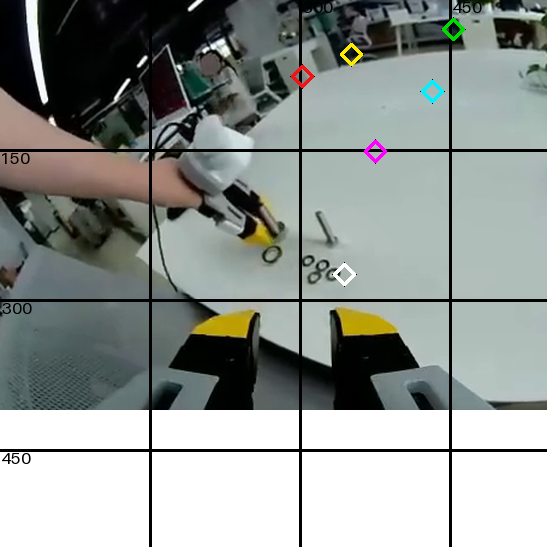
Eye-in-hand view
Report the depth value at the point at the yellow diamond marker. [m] 3.8
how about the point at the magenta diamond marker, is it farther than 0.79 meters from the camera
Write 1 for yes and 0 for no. 0
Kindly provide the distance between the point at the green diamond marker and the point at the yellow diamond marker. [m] 2.2
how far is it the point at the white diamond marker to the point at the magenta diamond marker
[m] 0.3
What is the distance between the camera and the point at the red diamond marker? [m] 3.3
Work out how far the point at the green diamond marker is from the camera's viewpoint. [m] 2.9
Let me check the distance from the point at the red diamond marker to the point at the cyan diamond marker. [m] 3.2
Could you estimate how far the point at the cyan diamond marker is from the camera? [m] 0.5
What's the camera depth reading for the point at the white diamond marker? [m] 0.3
